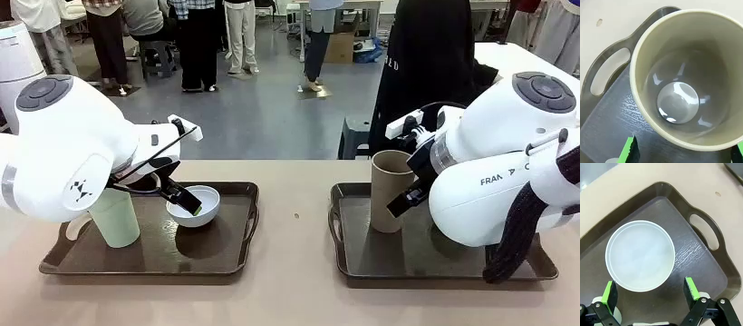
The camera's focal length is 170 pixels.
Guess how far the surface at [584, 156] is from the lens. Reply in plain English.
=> The depth of the surface at [584, 156] is 23 centimeters.
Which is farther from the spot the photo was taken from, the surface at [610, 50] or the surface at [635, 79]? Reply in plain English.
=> Measured from the camera, the farther of the surface at [610, 50] and the surface at [635, 79] is the surface at [610, 50].
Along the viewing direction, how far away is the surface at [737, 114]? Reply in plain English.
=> Measured from the camera, the surface at [737, 114] is 11 centimeters away.
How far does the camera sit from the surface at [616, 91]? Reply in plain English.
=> The surface at [616, 91] is at a depth of 25 centimeters.
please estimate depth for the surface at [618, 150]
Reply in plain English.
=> The camera depth at the surface at [618, 150] is 23 centimeters.
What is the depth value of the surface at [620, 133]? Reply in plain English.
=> The camera sees the surface at [620, 133] at a depth of 24 centimeters.
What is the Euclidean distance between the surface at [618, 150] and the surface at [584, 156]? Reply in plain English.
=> distance from the surface at [618, 150] to the surface at [584, 156] is roughly 6 centimeters
